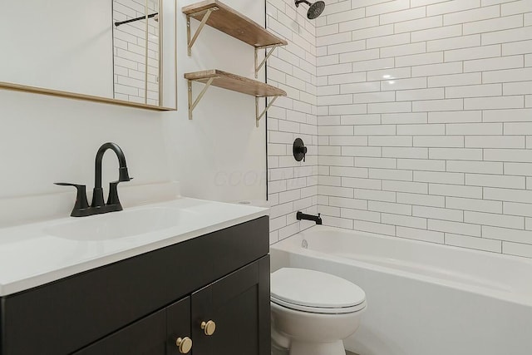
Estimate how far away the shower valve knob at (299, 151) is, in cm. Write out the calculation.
Edge pixels: (299, 137), (299, 161)
Actual size ≈ 18.5 cm
Size in the image = 161 - 137 = 24 px
Focal length ≈ 330 px
Depth = focal length * actual size / size in the image = 330 * 18.5 / 24 = 254.4 cm
